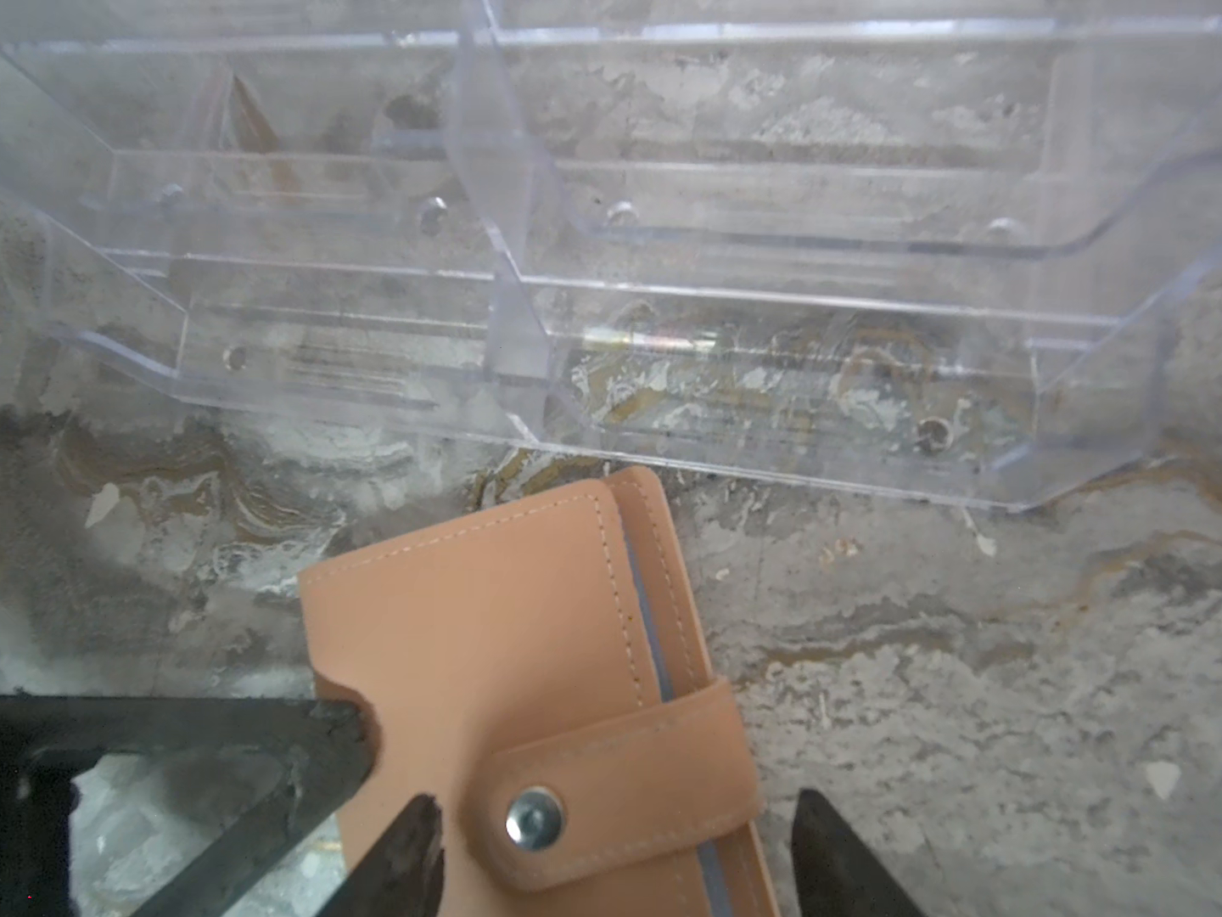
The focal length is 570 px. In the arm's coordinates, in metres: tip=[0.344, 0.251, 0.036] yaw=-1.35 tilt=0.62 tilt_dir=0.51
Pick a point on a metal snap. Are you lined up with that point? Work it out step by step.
Metal snap: pixel (536, 808)
Where the gripper would land if lowered straight down: (625, 824)
Error right in the picture ~ -0.015 m
Error up in the picture ~ 0.002 m
Picture right, in the arm's axes = (cos(yaw), sin(yaw)) = (cos(-1.35), sin(-1.35)) = (0.219, -0.976)
Picture up, in the arm's axes = (-sin(yaw), cos(yaw)) = (0.976, 0.219)
Move = error right * picture right + error up * picture up = -0.015 * (0.219, -0.976) + 0.002 * (0.976, 0.219) = (-0.001, 0.015) m
New position = tip + move = (0.344, 0.251) + (-0.001, 0.015) = (0.343, 0.266) m
Length of the move = sqrt((-0.001)**2 + 0.015**2) = 0.015 m
Lined up (within 0.02 m)? 0.015 < 0.02, so yes
